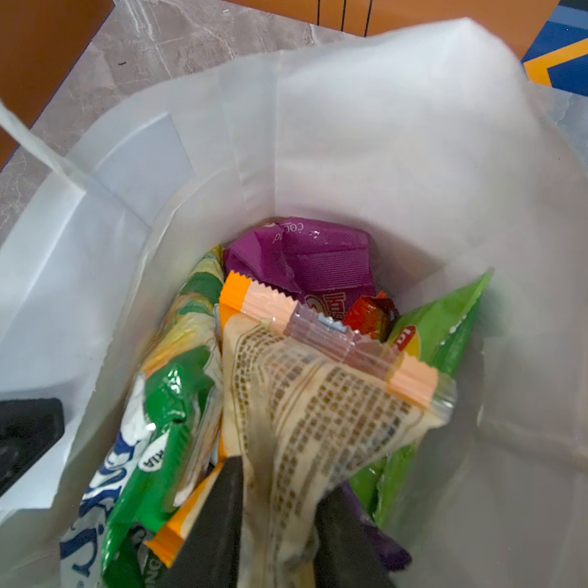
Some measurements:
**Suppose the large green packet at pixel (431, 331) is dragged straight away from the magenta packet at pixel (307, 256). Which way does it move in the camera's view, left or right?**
right

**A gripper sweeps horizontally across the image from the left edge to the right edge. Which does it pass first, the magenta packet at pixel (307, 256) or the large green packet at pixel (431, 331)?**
the magenta packet

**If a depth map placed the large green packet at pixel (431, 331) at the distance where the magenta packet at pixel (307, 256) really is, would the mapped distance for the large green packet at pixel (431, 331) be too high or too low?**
too high

